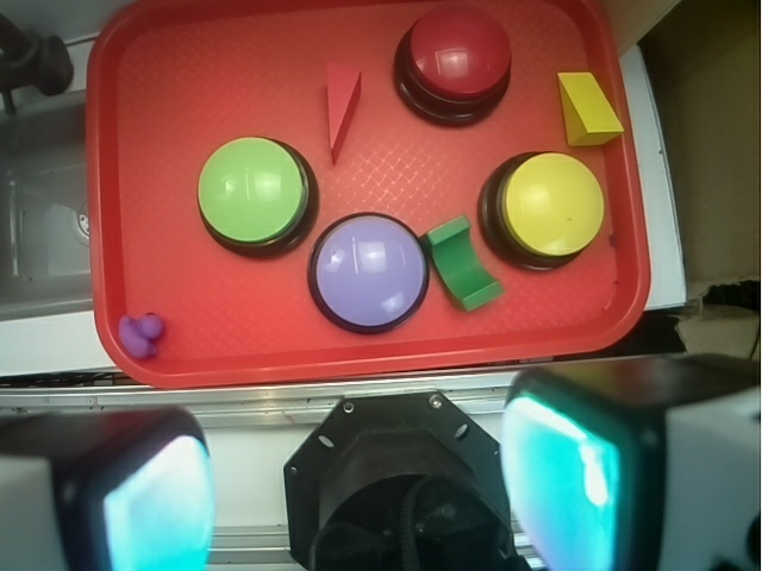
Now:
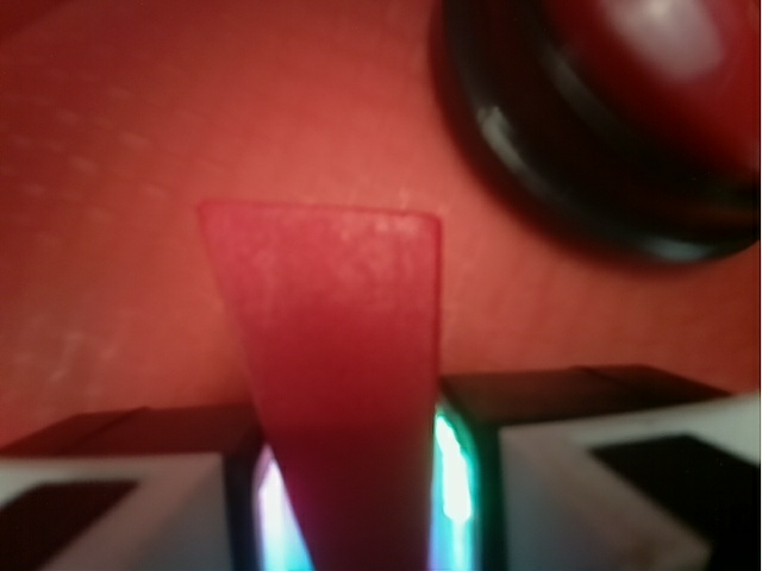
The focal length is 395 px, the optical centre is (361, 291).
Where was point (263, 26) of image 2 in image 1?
[354, 19]
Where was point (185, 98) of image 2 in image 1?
[325, 33]
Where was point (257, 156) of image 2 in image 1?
[340, 56]
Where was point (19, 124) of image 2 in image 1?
[273, 24]
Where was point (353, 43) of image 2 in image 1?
[378, 32]
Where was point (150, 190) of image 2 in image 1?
[308, 56]
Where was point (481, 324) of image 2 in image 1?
[387, 120]
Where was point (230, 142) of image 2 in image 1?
[334, 49]
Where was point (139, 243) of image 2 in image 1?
[300, 69]
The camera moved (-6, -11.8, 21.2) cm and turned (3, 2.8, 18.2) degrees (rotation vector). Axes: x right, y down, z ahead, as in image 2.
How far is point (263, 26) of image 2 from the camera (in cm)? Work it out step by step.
Match in image 1: (354, 19)
Lens distortion: too large to triangulate
Depth: about 8.9 cm
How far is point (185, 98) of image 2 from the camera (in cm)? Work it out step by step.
Match in image 1: (325, 33)
Lens distortion: too large to triangulate
Depth: about 8.7 cm
